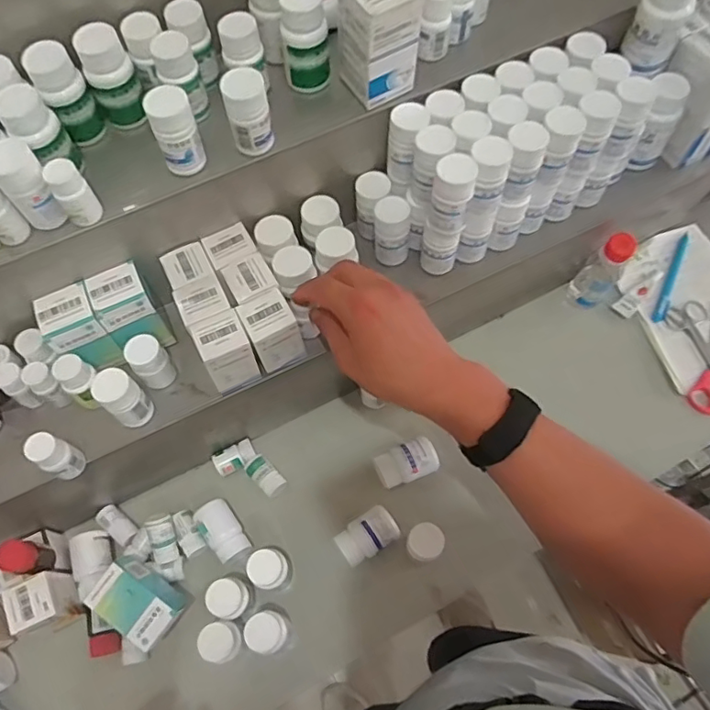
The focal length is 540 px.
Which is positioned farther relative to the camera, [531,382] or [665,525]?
[531,382]

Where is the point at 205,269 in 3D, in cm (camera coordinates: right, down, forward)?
(-13.3, -7.4, 48.7)

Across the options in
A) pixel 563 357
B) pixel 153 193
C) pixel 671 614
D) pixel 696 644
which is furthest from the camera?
pixel 563 357

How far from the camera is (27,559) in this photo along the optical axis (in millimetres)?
475

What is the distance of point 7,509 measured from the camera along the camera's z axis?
0.516 meters

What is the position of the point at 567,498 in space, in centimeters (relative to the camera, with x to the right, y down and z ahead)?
(15.8, 10.8, 40.5)

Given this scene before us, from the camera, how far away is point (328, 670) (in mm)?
521

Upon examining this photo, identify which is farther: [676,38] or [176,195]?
[676,38]

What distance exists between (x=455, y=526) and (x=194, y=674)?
3.424ft

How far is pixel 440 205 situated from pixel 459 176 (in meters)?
0.028

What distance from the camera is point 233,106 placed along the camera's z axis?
1.411 ft

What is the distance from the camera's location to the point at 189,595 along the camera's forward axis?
1.742ft

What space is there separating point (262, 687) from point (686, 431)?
21.20 inches

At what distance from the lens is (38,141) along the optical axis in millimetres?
416

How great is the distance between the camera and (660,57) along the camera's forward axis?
1.786ft

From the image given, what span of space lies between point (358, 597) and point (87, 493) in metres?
0.304

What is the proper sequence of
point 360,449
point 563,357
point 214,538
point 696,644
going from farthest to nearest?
point 563,357 → point 360,449 → point 214,538 → point 696,644

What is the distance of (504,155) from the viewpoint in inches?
18.32

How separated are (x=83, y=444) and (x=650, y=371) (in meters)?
0.617

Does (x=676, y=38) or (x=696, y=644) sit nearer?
(x=696, y=644)

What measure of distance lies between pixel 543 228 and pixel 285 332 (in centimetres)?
29.9

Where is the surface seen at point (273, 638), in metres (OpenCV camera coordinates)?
(-0.074, 0.257, 0.466)

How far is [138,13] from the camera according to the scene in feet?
1.459
